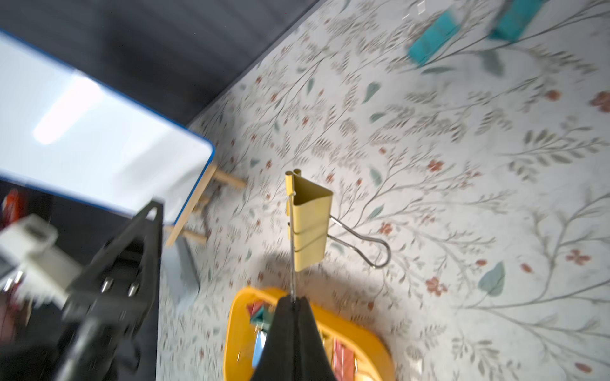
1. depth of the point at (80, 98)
30.8 cm
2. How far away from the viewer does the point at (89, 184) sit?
37.6 cm
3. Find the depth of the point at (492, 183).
21.8 cm
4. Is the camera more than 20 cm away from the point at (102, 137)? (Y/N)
Y
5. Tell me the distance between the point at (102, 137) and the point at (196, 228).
29.1 cm
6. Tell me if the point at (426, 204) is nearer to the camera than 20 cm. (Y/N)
N
